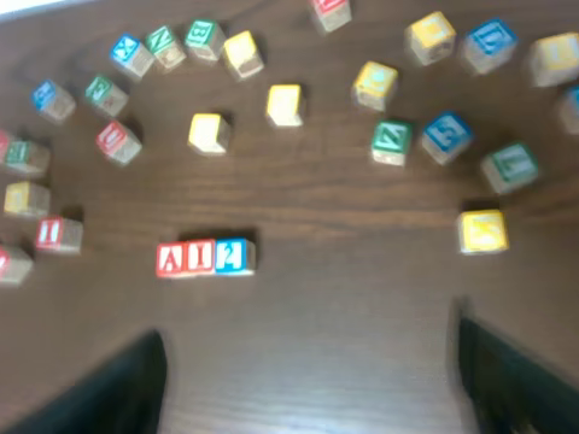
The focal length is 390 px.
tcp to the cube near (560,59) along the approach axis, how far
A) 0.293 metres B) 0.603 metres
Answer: A
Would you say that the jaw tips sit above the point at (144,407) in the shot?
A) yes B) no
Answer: A
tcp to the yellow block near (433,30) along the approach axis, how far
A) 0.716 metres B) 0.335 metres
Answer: B
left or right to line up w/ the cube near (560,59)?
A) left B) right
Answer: B
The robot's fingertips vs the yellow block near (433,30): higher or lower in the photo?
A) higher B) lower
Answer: B
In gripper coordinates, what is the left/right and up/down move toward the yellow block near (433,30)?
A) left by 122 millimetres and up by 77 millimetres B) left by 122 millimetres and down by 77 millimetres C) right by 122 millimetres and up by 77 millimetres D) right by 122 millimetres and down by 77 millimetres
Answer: C
